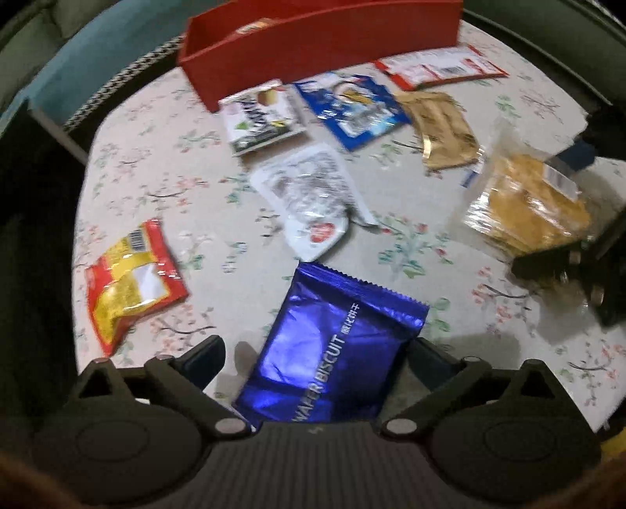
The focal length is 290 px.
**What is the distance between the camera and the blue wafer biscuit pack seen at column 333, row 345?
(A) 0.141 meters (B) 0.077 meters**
A

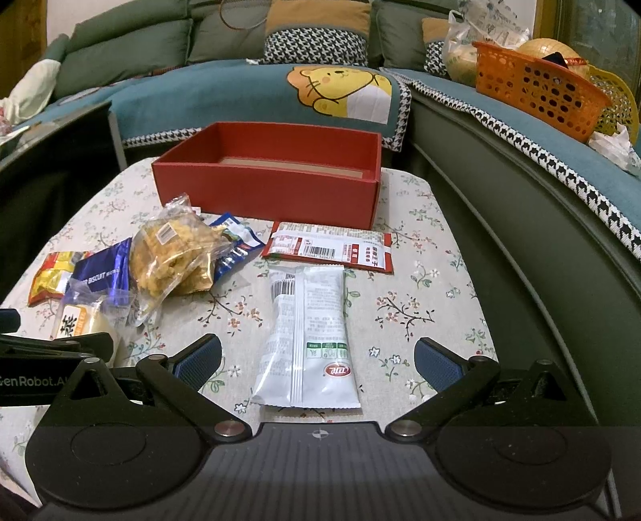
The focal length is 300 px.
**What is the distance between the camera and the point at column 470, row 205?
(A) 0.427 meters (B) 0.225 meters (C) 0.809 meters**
A

